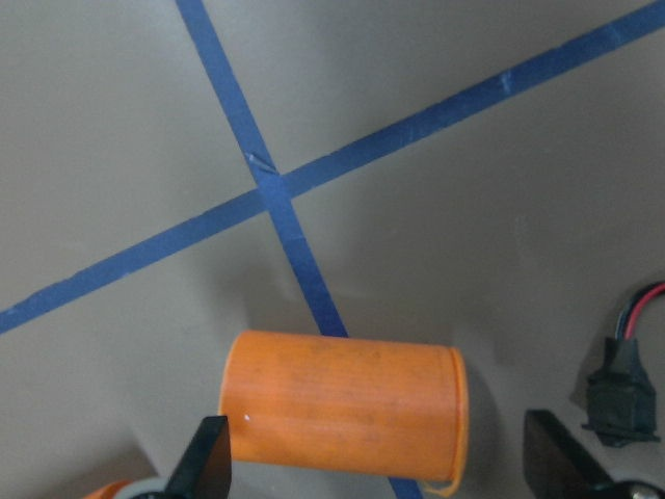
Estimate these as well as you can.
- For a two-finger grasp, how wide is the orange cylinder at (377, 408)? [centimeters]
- I'd say 4.3 centimeters.
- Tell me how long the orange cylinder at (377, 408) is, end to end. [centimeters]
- That's around 8.0 centimeters.
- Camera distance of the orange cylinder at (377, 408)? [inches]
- 6.1 inches.
